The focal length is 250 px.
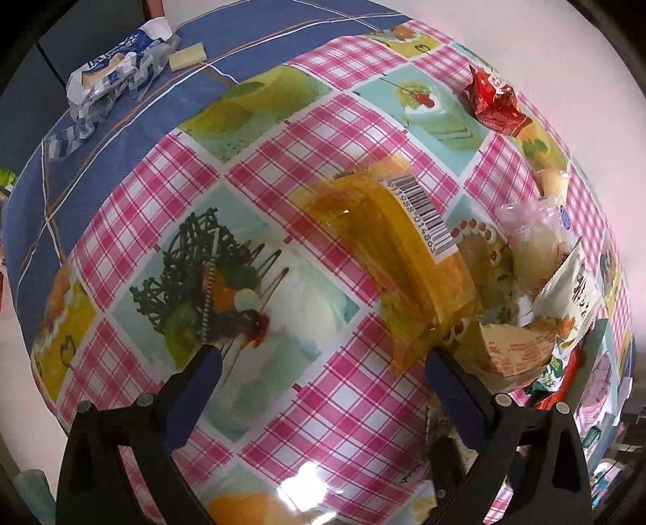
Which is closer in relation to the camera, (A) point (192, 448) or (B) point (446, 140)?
(A) point (192, 448)

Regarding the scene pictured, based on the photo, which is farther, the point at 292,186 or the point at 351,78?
the point at 351,78

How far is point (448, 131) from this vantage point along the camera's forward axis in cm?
17.9

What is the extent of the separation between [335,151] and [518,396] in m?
0.24

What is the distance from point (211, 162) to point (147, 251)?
71 mm

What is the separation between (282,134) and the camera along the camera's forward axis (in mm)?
155

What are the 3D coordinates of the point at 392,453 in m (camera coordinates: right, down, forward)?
(0.045, 0.122, 0.120)

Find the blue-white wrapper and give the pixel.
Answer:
(113, 76)

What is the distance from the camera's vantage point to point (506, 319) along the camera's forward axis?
0.15 m

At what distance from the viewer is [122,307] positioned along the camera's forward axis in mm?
118

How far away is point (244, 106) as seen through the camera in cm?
15.8

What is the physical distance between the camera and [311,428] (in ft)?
0.39

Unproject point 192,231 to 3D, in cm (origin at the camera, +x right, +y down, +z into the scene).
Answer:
(-7.9, -1.9, 13.4)

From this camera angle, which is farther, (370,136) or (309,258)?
(370,136)

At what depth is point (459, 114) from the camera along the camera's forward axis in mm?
188

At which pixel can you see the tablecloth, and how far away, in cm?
[283,133], 15.6 cm

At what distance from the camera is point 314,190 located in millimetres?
148

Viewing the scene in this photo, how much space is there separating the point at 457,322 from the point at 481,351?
0.069ft

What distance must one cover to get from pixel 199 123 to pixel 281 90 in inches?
2.76
